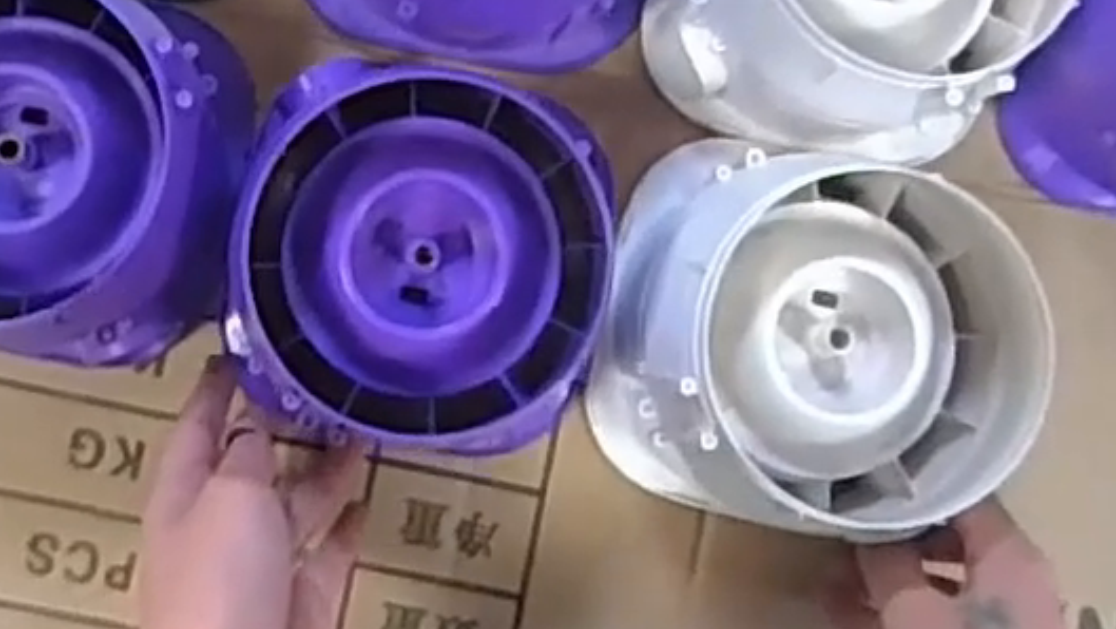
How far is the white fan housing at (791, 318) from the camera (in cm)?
48.0
